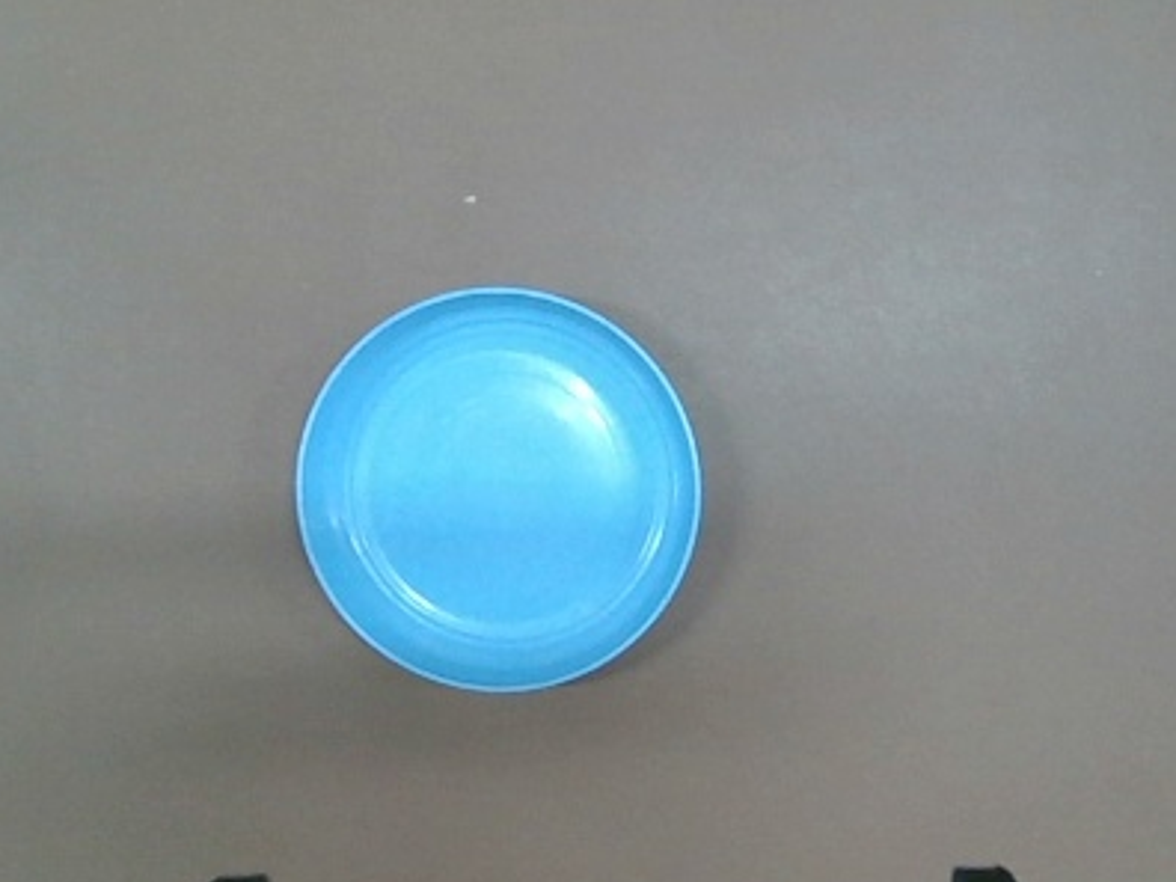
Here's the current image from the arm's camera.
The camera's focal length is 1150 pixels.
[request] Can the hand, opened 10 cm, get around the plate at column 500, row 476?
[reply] no
